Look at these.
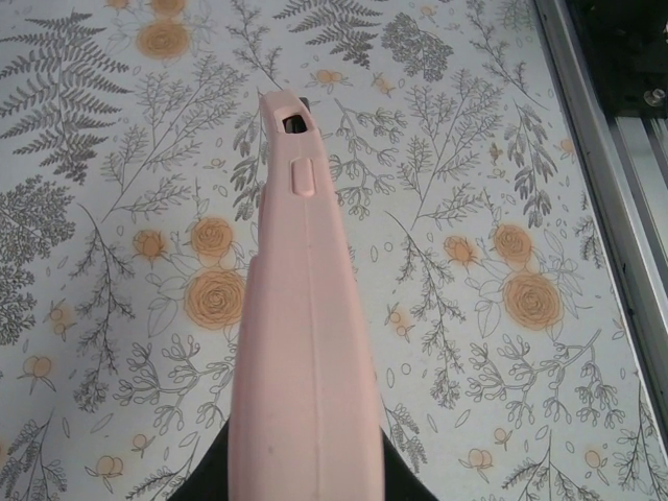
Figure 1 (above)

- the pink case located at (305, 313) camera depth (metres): 0.06
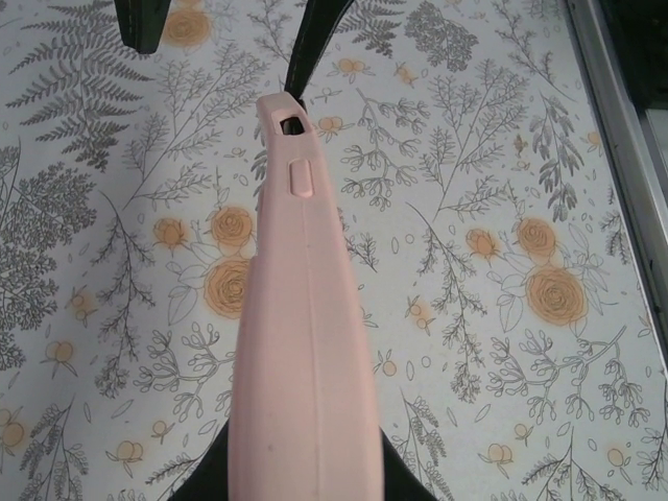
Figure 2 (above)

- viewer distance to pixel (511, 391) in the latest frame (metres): 0.27
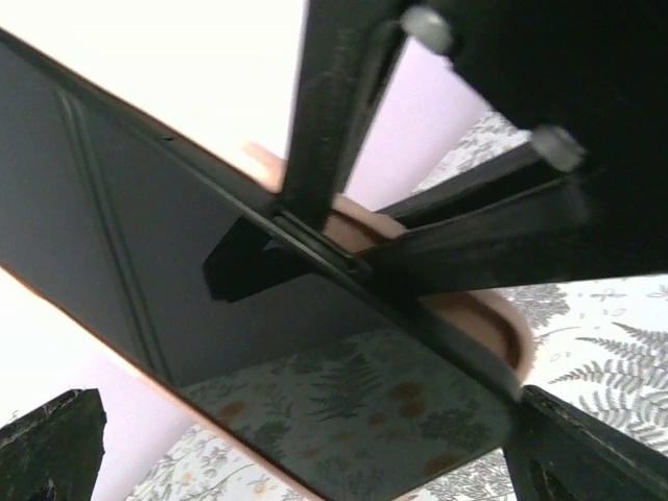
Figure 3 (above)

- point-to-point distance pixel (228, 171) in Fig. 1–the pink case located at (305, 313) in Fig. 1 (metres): 0.27
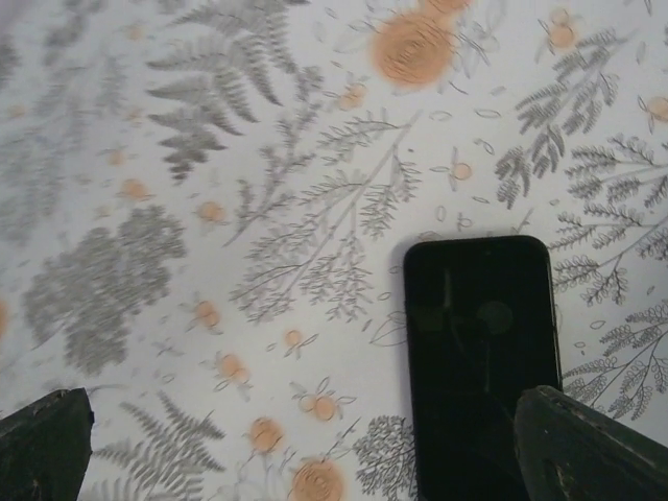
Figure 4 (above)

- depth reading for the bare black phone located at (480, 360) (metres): 0.24
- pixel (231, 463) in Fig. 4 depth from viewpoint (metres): 0.26
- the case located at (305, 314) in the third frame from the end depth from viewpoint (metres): 0.06
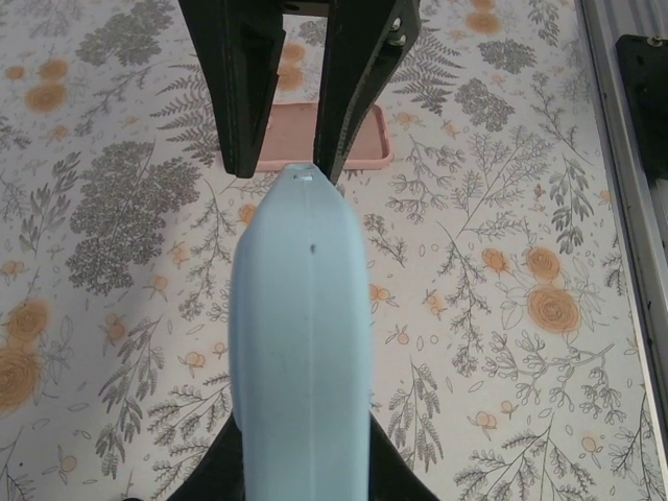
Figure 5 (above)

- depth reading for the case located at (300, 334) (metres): 0.07
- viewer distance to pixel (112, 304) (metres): 0.32
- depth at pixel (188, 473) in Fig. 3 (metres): 0.42
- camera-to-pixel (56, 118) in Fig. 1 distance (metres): 0.30
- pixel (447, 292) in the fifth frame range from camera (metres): 0.36
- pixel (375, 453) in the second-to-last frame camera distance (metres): 0.25
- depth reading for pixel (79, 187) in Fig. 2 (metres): 0.28
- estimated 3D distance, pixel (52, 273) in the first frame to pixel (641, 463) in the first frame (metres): 0.37
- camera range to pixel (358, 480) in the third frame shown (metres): 0.11
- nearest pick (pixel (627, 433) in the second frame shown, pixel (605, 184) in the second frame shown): pixel (627, 433) in the second frame shown
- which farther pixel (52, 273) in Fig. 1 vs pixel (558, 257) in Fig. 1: pixel (558, 257) in Fig. 1
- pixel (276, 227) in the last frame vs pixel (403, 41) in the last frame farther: pixel (403, 41) in the last frame
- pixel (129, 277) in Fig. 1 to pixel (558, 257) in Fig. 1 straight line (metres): 0.28
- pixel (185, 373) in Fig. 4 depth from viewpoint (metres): 0.27
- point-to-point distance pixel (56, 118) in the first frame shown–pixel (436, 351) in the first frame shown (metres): 0.30
